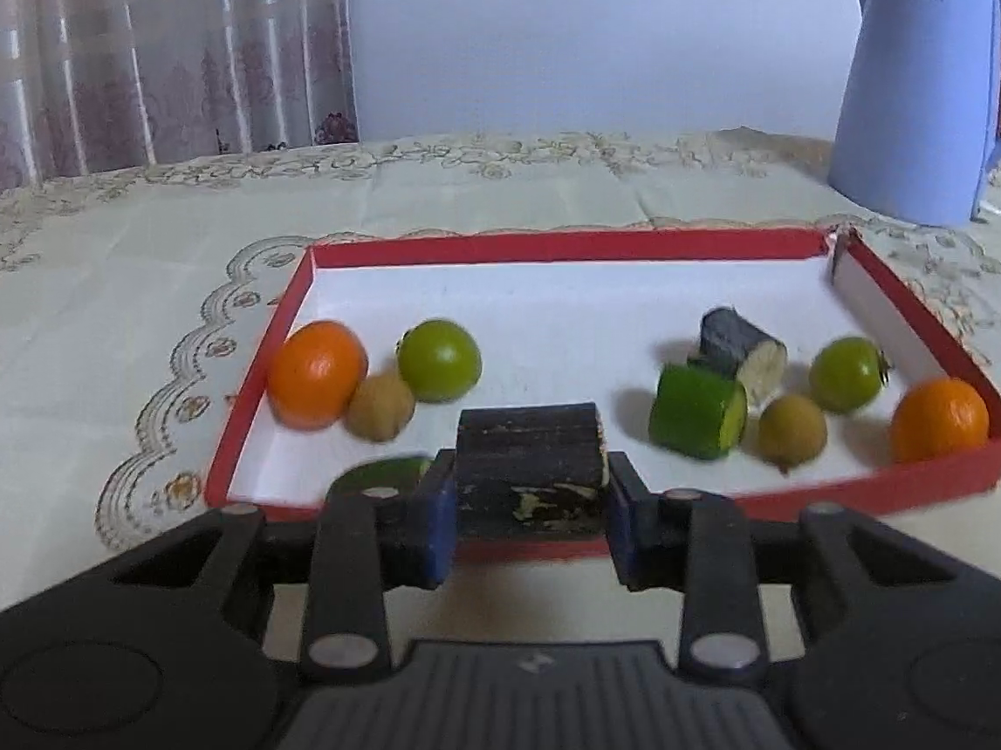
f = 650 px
Which is longer, physically speaking: the orange near 318,370 or the small yellow fruit near 380,409?

orange

Which horizontal direction in the frame leads the green tomato near 851,370 to the red-rimmed white tray near 579,315?

left

When the red-rimmed white tray near 579,315 is moved to the small yellow fruit near 380,409, does it go right or left in the photo?

left

